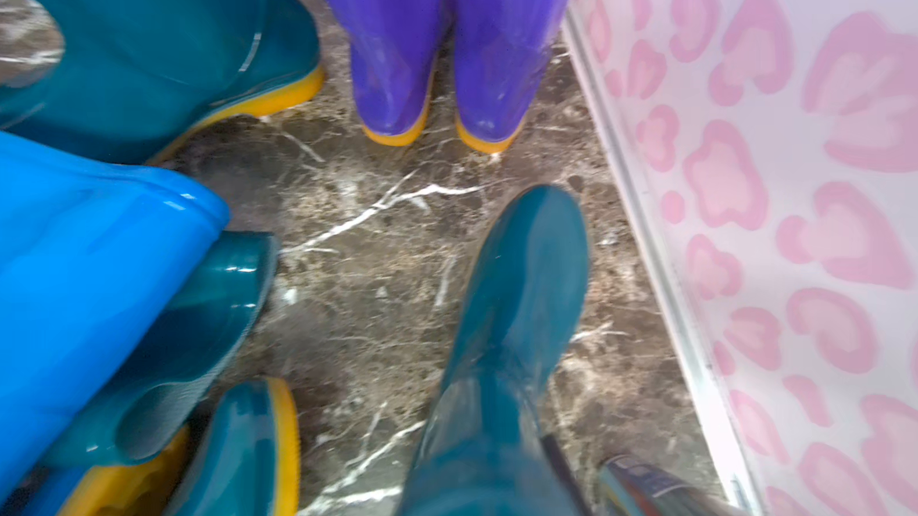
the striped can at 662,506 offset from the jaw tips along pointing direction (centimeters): 8.2
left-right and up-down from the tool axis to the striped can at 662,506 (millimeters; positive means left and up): [-103, -157]
